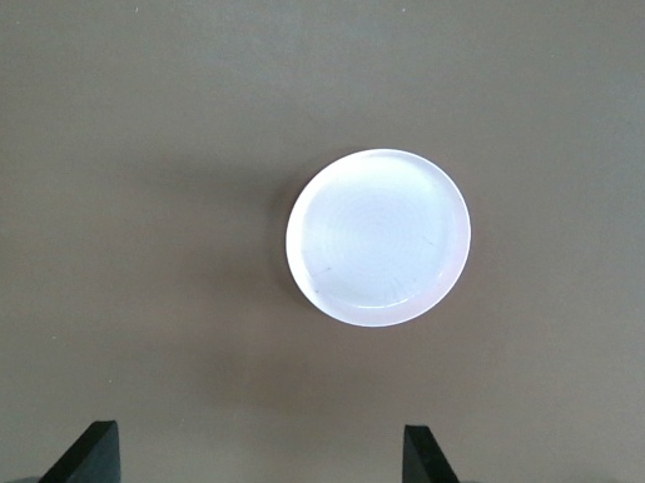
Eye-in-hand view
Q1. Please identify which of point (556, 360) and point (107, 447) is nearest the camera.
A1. Point (107, 447)

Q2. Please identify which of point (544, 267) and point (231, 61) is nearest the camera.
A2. Point (231, 61)

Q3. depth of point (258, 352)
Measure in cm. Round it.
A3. ~53 cm

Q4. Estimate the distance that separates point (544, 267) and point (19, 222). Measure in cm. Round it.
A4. ~55 cm

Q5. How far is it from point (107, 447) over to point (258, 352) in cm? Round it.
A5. ~40 cm

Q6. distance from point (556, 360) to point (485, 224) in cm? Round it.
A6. ~19 cm

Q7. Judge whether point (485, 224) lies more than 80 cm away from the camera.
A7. No

